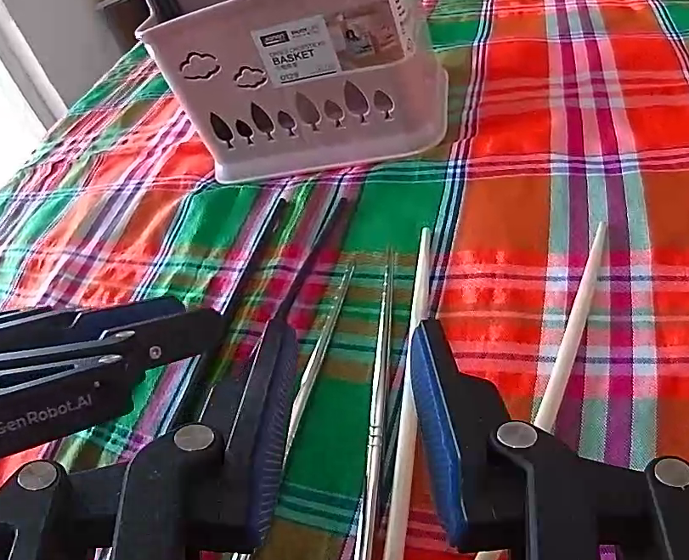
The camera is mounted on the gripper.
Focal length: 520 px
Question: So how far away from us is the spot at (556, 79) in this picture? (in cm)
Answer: 27.4 centimetres

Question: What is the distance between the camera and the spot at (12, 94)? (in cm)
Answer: 122.9 centimetres

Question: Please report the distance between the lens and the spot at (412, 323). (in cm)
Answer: 20.3 centimetres

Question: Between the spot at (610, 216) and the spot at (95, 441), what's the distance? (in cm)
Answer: 24.9 centimetres

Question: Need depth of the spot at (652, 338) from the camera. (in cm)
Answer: 16.2 centimetres

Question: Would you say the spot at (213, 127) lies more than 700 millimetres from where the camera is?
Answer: no

